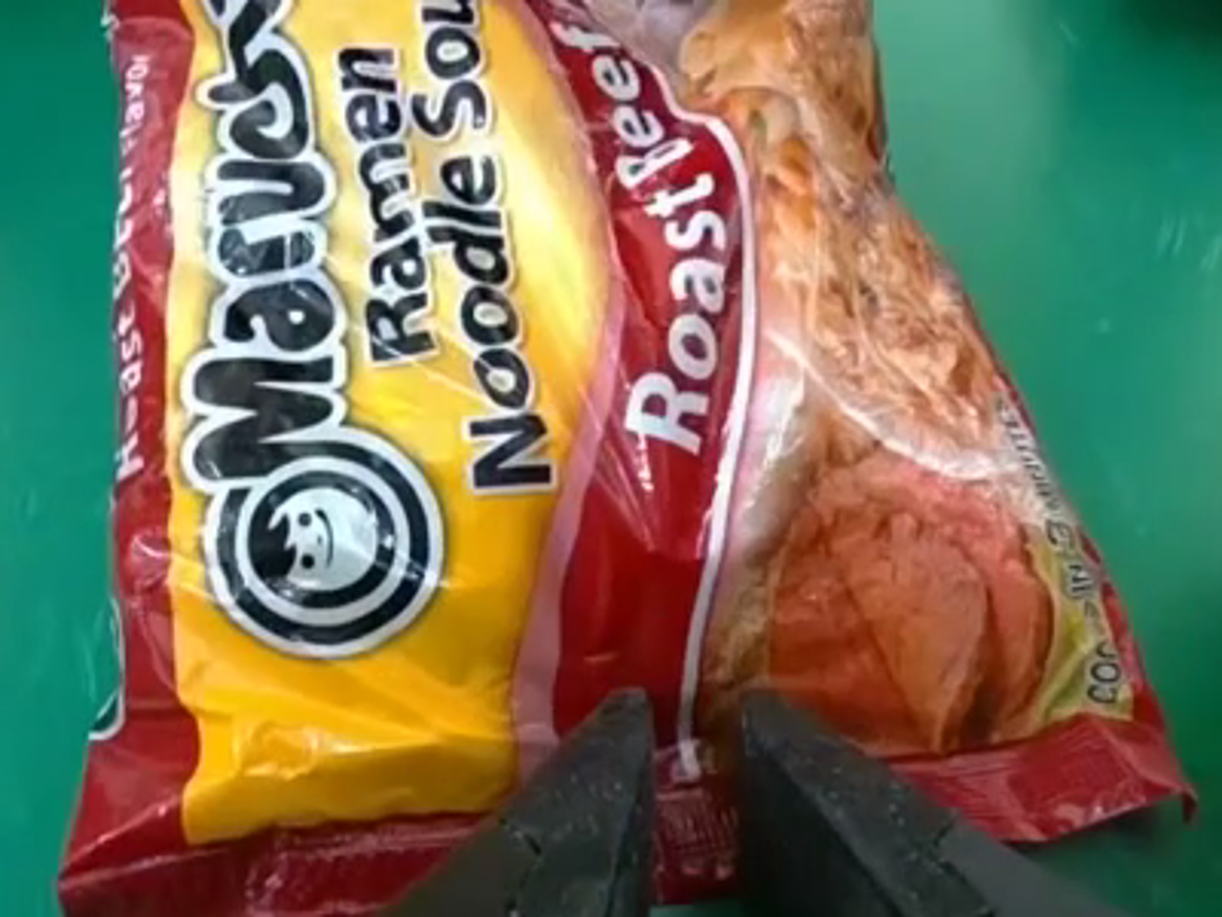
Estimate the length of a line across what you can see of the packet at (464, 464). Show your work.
True size ~ 9.6 cm
Edges: (120, 464), (1043, 464)
Apparent size = 1043 - 120 = 923 px
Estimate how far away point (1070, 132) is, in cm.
19.0
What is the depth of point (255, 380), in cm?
8.8
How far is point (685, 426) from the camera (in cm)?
9.6
